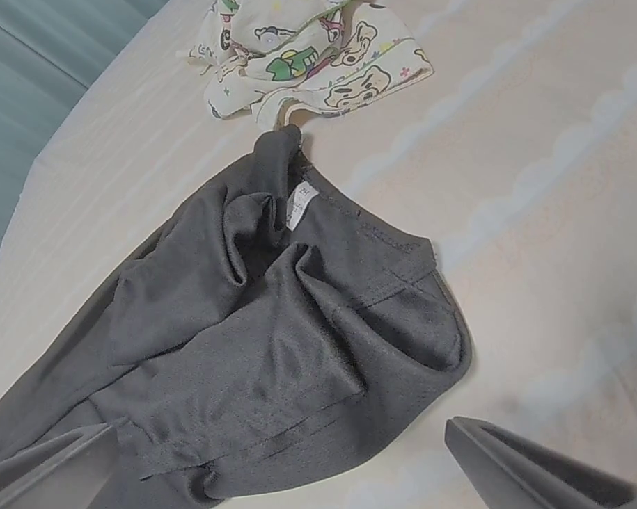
Based on this photo, what's the distance between the point at (435, 8) and the point at (192, 501), in m? Round it.
0.37 meters.

Based on this photo, what's the distance between the point at (333, 491) and the point at (545, 295), in m? Round it.
0.12 meters.

Based on this photo, what's the distance between the point at (594, 219) and the point at (122, 46), in m? Round it.
1.77 meters.

How much farther from the viewer is the point at (122, 46) than the point at (594, 219), in m? Round it.
1.17 meters.

What is the distance between the camera and the point at (435, 8), in m? Round it.
0.25 meters.

Tell me the distance from the camera to the point at (359, 220). In m, please. Round it.
0.20 meters.

Distance of the point at (333, 491) from the lens, in m? Round it.
0.15 meters.

